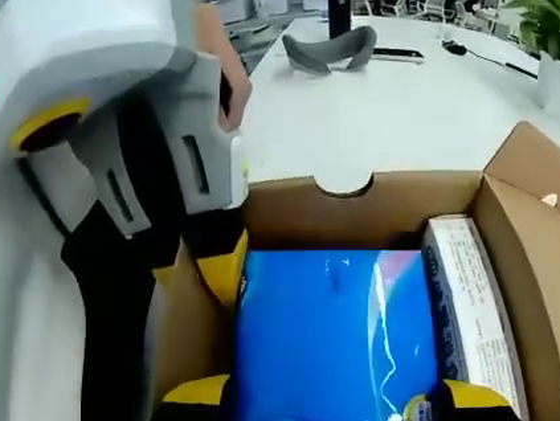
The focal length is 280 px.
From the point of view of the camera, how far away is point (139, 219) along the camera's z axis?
11.5 centimetres

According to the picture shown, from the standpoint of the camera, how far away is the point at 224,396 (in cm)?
8.1

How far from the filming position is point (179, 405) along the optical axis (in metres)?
0.071

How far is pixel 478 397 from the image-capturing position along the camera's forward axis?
0.193 feet

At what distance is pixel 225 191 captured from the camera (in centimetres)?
11.3

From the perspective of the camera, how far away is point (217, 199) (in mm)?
115
